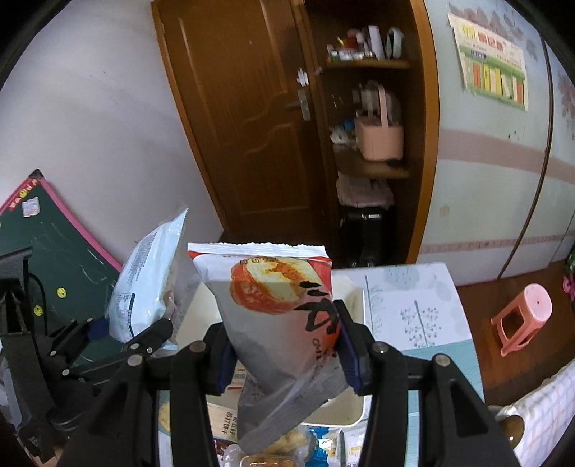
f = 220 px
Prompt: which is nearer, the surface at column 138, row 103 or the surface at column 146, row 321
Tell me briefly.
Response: The surface at column 146, row 321 is the nearer one.

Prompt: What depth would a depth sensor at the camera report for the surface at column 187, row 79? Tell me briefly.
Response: About 97 cm.

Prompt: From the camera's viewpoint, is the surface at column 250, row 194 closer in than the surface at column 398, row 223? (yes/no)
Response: no

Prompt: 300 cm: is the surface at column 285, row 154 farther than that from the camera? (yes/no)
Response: no

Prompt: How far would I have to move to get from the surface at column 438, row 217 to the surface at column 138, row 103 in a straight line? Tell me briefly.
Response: They're about 154 cm apart.

